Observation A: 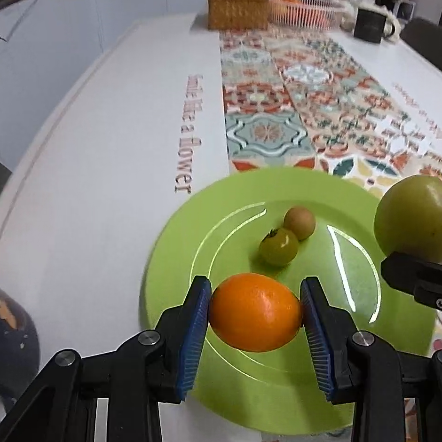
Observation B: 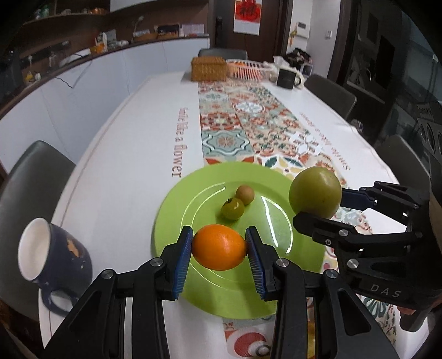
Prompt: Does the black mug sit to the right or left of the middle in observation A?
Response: right

